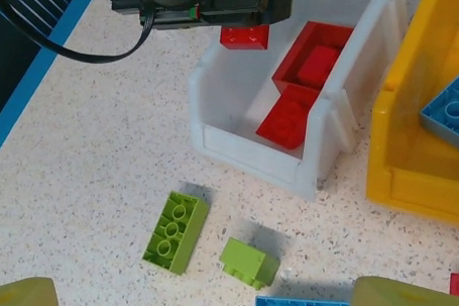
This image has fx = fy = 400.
which direction does the yellow bin at (418, 176) need to be dragged to reach the little green brick at (249, 261), right or left?
[A] left [B] right
=> [A] left
Which way across the photo must the yellow bin at (418, 176) be dragged so that it reaches the long green brick at (175, 230)? Select right or left.
[A] right [B] left
=> [B] left
Image-space vertical direction needed to move the little green brick at (249, 261) onto the yellow bin at (418, 176): up or down?
[A] up [B] down
=> [A] up
For the long green brick at (175, 230) to reach the yellow bin at (418, 176), which vertical direction in the image does it need to move?
[A] up [B] down
=> [A] up
